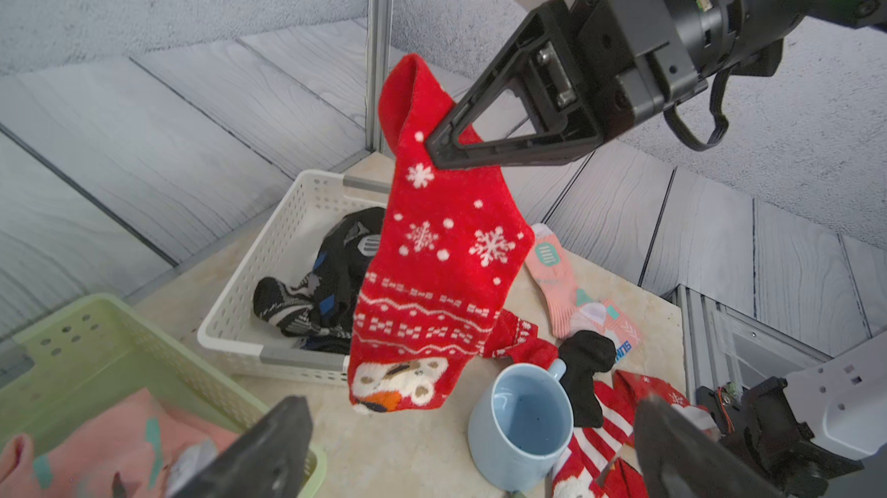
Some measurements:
Ignoring left-right and up-down, how far ahead of the fingers along the approach axis is the red snowflake sock at (437,273) (mm)?

101

Would the gripper have to move left or right to meet the red snowflake sock at (437,273)?

left

